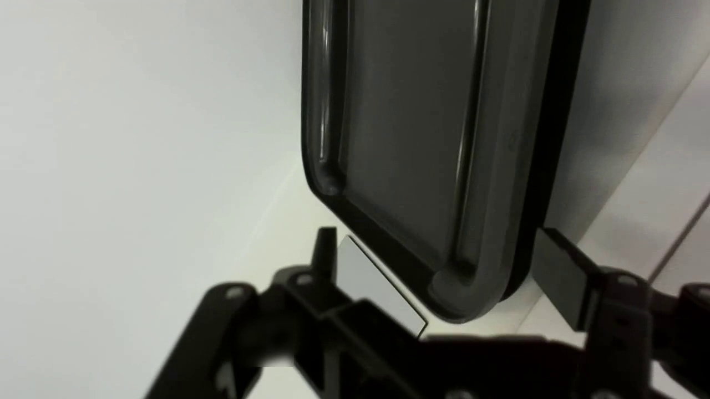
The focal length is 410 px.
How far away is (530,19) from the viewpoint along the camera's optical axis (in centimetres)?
20.7

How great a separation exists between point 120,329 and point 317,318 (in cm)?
74.9

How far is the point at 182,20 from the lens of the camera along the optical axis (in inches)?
23.38

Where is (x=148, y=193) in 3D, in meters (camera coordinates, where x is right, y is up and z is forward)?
(-0.336, 0.014, 0.651)

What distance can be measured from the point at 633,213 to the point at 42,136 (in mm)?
712

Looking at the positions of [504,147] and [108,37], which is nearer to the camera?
[504,147]

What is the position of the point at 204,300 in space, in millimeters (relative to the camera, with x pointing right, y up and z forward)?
(-41, -26, 108)

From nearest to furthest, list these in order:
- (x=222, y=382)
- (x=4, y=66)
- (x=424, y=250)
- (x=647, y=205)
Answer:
(x=222, y=382)
(x=647, y=205)
(x=424, y=250)
(x=4, y=66)

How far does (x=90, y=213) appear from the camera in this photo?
24.81 inches

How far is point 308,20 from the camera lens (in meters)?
0.558

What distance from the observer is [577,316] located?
0.131 m

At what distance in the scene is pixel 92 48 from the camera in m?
0.568

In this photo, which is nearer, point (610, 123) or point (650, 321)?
point (650, 321)

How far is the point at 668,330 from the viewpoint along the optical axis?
0.370ft

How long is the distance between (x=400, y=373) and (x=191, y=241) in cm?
69.2

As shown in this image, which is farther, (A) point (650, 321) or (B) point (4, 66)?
(B) point (4, 66)

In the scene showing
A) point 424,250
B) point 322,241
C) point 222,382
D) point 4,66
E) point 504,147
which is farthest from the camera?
point 4,66

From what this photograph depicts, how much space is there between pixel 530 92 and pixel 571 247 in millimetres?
105

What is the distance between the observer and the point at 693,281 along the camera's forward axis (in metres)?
0.246

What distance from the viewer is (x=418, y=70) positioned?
38.9 centimetres

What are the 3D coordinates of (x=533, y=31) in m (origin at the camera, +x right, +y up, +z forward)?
(0.088, 0.086, 0.206)

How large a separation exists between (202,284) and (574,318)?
2.300 ft

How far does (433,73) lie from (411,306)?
218mm
